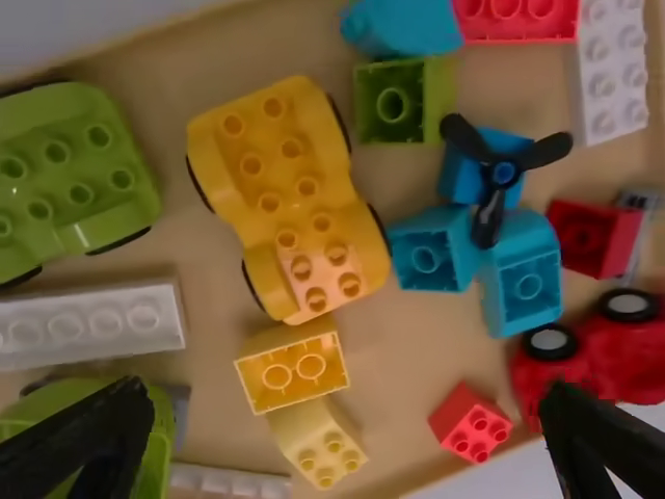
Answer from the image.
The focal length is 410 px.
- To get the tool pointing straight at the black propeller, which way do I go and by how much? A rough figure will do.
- right by 6 cm; up by 3 cm
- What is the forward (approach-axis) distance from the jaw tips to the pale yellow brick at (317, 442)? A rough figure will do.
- 7 cm
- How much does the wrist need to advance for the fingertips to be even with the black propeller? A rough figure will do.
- 10 cm
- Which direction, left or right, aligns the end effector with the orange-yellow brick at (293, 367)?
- left
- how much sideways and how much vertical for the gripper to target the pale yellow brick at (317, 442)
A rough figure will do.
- left by 1 cm; down by 11 cm
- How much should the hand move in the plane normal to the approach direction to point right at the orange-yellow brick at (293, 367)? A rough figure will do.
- left by 2 cm; down by 6 cm
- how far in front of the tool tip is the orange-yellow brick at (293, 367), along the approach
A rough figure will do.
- 7 cm
